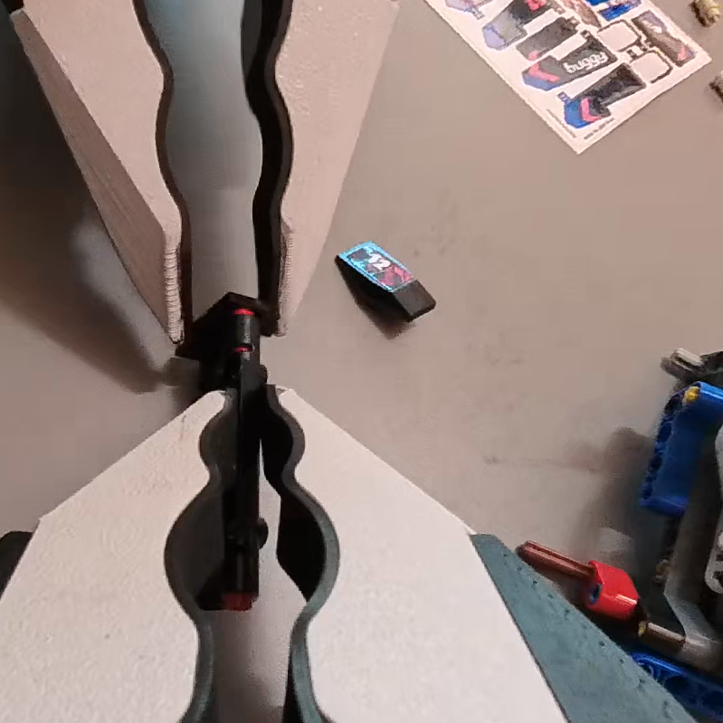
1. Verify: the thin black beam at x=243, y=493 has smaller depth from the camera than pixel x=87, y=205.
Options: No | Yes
Yes
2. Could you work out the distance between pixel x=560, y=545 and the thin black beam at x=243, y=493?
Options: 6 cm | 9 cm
9 cm
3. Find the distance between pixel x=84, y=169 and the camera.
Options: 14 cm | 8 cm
14 cm
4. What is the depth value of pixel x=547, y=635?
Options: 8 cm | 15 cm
8 cm
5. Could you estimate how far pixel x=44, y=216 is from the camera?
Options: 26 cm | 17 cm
17 cm
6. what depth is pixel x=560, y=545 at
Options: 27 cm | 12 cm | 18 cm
18 cm
